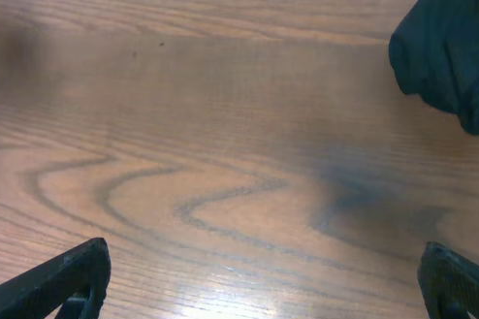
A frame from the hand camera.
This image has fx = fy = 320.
In the photo, does the black garment located at (476, 38) appear to the left of the hand?
Answer: no
If I'm looking through this camera, how far away is the black garment located at (476, 38) (m)? A rough figure will do.
Answer: 0.29m
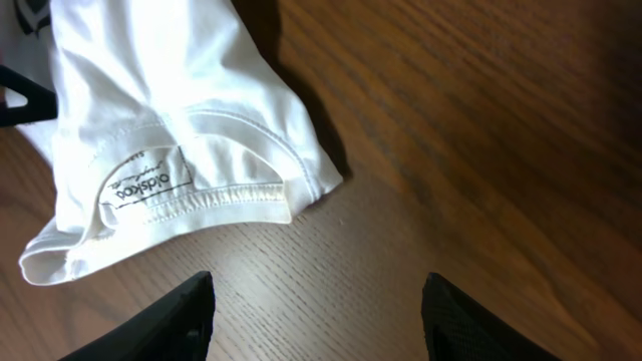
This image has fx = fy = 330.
In the photo, does the cloth located at (184, 151) appear to the left of the hand?
Answer: yes
If I'm looking through this camera, how far away is the cloth located at (184, 151) (m)? A rough figure will do.
Answer: 0.19m
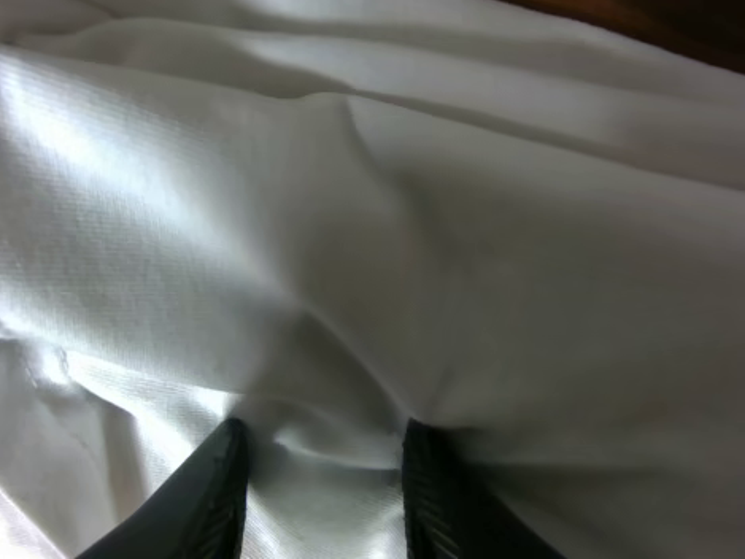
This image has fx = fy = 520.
If I'm looking through this camera, how far away is the cloth located at (328, 212) (m)? A rough figure will do.
Answer: 0.09m
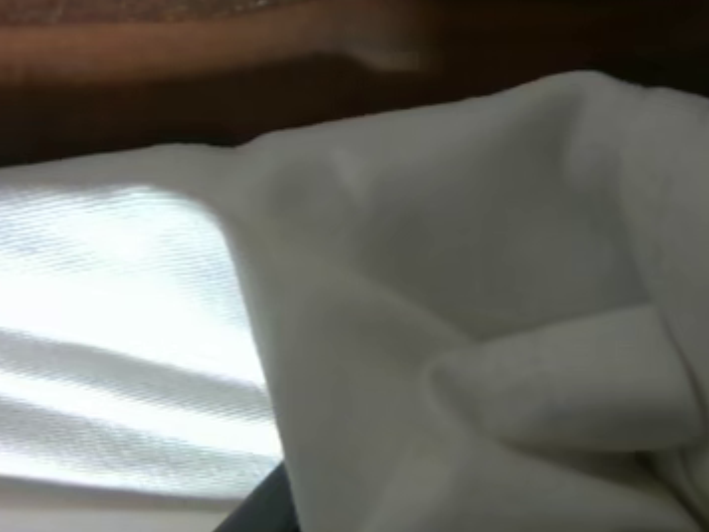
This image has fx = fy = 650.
If I'm looking through this camera, how far away is the cloth located at (650, 313) (m)? A rough figure will do.
Answer: 0.08m
